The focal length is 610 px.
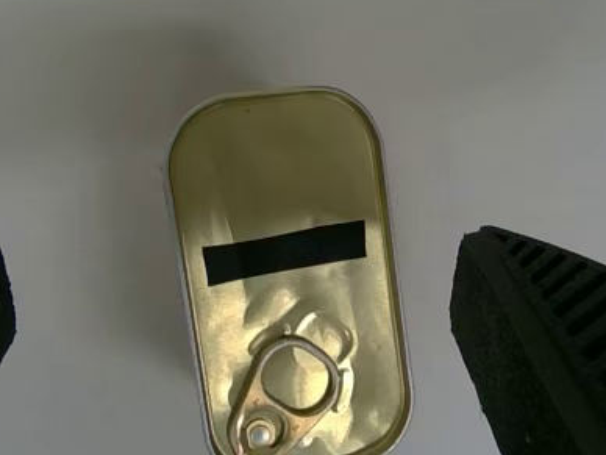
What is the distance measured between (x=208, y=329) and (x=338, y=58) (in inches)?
4.09

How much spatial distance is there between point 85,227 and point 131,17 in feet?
0.218

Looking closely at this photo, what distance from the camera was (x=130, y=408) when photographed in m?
0.193

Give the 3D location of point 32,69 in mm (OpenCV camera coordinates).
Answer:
(-82, -47, 177)

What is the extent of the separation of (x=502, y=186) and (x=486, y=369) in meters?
0.131

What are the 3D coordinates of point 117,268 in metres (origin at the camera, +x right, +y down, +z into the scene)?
(-0.058, 0.013, 0.189)

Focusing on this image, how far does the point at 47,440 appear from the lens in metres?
0.187

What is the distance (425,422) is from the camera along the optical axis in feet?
0.727

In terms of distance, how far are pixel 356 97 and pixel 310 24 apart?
0.095 ft

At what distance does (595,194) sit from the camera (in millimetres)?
234

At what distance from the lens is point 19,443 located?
185mm

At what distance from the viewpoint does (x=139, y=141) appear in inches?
7.37

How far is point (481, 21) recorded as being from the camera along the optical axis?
21.5 centimetres

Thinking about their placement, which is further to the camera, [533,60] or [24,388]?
[533,60]

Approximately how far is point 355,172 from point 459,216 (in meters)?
0.080

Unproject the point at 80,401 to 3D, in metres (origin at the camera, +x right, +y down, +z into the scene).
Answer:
(-0.069, 0.054, 0.189)

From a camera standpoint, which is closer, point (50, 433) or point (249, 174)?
point (249, 174)

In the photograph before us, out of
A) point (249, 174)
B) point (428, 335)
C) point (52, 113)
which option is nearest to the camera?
point (249, 174)

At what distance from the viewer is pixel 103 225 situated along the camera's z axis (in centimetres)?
18.7

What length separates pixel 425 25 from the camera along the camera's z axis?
8.23 inches

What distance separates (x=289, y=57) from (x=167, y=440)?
130 mm

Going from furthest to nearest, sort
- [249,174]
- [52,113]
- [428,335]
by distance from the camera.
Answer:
[428,335]
[52,113]
[249,174]

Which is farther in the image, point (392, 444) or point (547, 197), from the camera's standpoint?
point (547, 197)
